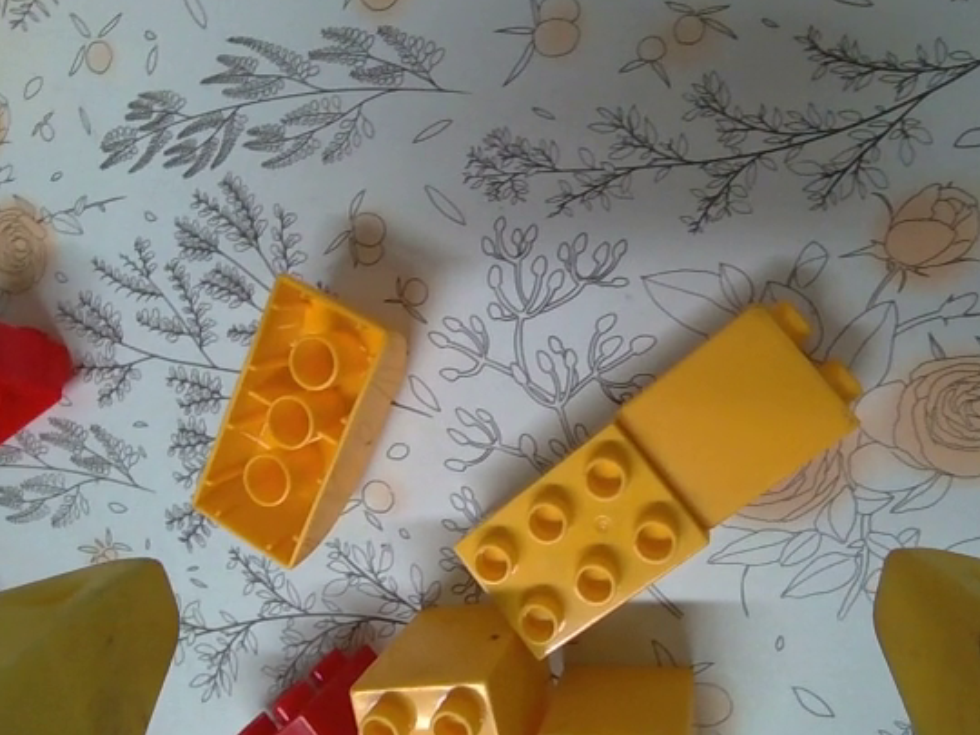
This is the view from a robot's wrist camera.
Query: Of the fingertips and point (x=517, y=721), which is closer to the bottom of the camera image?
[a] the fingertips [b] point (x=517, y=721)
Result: [b] point (x=517, y=721)
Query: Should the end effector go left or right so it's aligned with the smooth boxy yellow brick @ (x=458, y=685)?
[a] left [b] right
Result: [a] left
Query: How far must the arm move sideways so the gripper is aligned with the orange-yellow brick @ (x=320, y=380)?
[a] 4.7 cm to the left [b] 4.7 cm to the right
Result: [a] 4.7 cm to the left
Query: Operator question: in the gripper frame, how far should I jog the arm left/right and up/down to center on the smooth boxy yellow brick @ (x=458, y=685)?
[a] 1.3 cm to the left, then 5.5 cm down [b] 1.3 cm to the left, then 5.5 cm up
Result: [a] 1.3 cm to the left, then 5.5 cm down
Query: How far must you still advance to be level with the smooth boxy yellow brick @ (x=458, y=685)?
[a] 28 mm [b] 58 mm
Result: [a] 28 mm
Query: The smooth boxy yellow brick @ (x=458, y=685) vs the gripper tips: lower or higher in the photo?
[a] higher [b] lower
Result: [b] lower
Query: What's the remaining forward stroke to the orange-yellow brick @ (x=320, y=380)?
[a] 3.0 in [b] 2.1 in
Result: [a] 3.0 in
